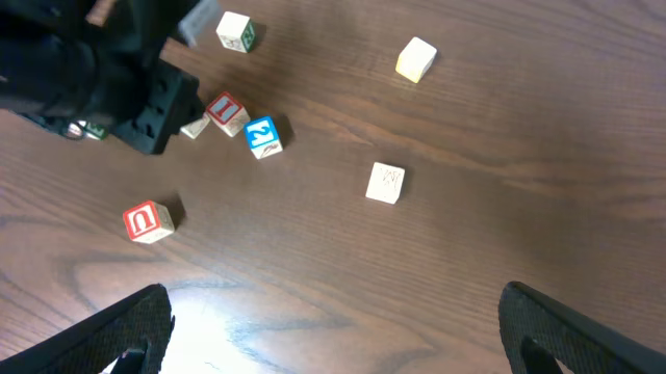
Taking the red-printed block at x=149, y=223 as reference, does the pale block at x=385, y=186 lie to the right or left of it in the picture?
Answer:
right
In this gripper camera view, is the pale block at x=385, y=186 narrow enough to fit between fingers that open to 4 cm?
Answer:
yes
